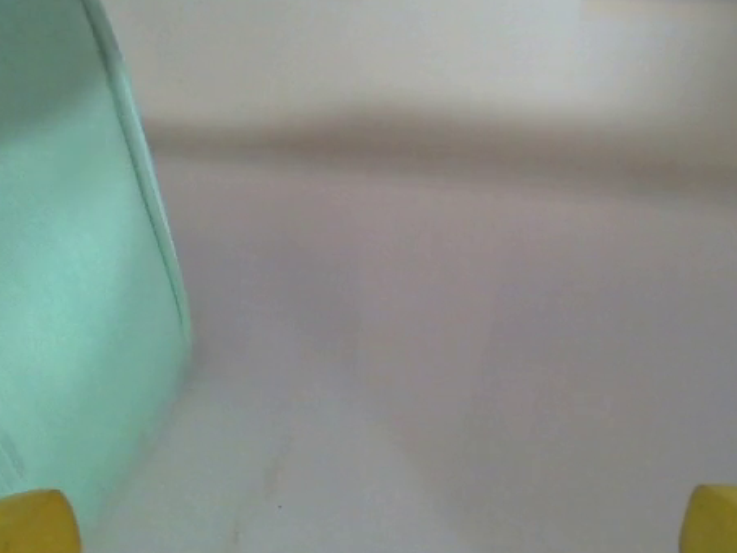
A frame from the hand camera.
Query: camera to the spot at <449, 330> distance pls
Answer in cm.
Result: The camera is separated from the spot at <449, 330> by 36.0 centimeters.
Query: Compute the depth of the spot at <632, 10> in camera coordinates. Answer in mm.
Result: In camera coordinates, the spot at <632, 10> has a depth of 393 millimeters.
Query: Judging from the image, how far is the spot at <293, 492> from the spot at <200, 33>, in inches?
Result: The real-world distance between the spot at <293, 492> and the spot at <200, 33> is approximately 12.2 inches.
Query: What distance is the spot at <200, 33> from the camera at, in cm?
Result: In this image, the depth of the spot at <200, 33> is roughly 43.4 centimeters.
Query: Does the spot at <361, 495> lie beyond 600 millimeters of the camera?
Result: no
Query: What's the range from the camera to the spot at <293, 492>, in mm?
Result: Seen from the camera, the spot at <293, 492> lies at a depth of 294 millimeters.
